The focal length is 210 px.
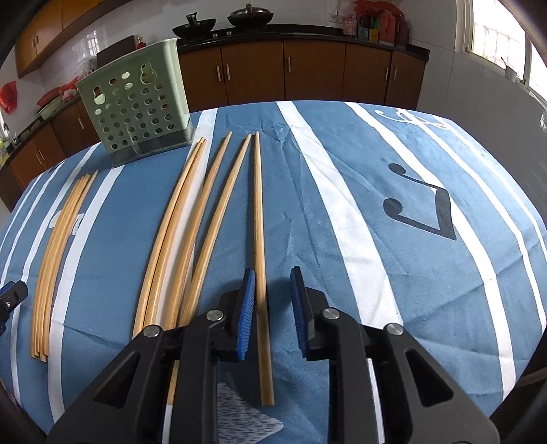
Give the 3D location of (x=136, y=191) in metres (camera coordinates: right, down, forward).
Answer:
(-0.153, -0.034, 0.198)

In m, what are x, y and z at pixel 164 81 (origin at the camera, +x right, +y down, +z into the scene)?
(-0.122, -0.159, 0.176)

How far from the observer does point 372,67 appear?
1.087m

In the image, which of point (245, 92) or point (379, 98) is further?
point (379, 98)

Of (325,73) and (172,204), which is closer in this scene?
(172,204)

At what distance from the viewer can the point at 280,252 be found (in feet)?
0.480

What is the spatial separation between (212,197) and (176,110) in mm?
132

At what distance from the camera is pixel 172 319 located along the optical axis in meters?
0.112

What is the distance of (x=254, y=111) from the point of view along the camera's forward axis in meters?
0.312

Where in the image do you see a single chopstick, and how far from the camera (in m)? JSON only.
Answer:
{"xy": [259, 222], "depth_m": 0.160}

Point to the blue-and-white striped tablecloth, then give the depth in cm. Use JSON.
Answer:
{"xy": [342, 204], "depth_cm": 17.3}

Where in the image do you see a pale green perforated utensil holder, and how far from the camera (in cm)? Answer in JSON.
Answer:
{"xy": [136, 109], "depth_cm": 19.0}

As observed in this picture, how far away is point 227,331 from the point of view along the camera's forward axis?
7.3 centimetres

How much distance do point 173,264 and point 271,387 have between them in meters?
0.107

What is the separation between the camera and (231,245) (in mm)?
151

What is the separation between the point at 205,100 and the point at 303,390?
148.6 centimetres

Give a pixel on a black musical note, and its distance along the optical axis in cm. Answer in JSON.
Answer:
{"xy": [445, 214], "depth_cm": 16.3}

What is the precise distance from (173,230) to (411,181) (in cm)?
24.0

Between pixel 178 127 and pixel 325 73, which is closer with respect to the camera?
pixel 178 127

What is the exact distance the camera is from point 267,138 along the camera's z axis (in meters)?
0.249

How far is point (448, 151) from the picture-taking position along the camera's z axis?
25.1 cm
